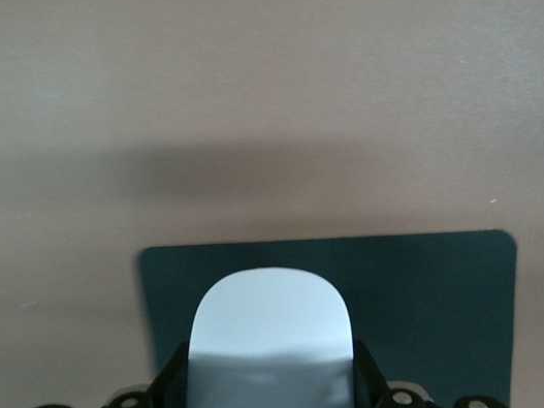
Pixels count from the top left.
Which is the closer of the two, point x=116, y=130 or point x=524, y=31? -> Point x=524, y=31
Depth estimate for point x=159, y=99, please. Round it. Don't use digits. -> Twenty-one centimetres
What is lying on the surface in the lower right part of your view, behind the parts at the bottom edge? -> It is a flat, dark teal rectangle with rounded corners, rather like a mat.
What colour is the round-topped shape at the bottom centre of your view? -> White with a pale blue tint
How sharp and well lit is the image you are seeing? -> Soft and slightly blurry, with dim, uneven lighting
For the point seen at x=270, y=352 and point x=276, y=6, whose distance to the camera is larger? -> Point x=276, y=6
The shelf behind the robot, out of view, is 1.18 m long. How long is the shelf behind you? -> The shelf behind me is 1.18 m long.
